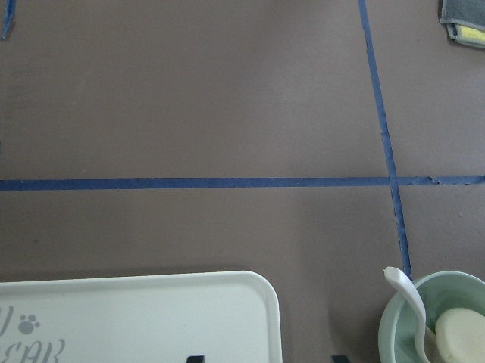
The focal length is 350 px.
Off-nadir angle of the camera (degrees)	18
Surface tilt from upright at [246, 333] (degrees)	90
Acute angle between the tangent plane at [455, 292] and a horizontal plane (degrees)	51
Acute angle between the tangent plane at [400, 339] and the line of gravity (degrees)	79
